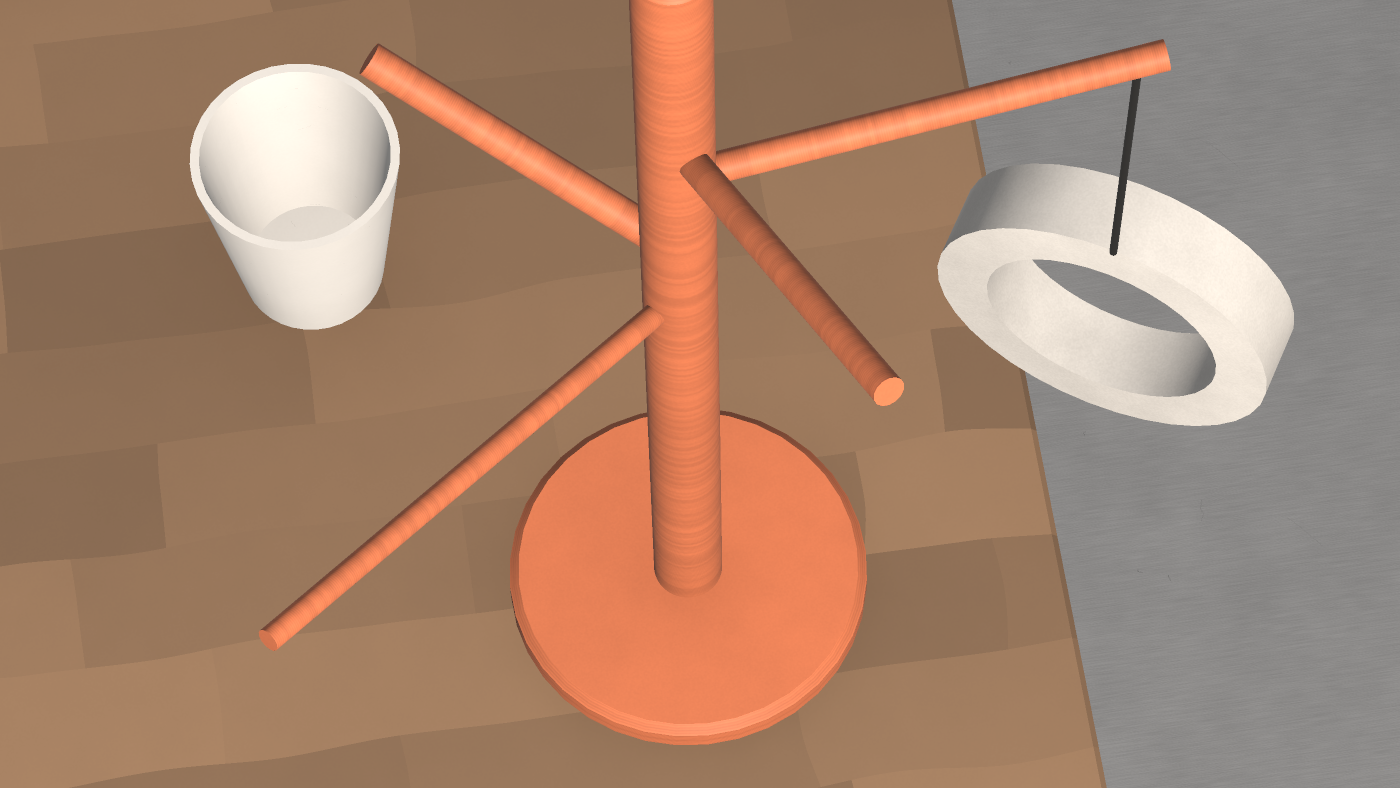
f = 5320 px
The photo places point 614,703 at a depth of 1.7 meters.
Measured from the camera, the cup at 299,188 is 1.8 meters away.
Point 935,345 appears at a camera distance of 1.8 meters.
Of point 1188,327 and point 681,450, the one in front from the camera's view is point 681,450.
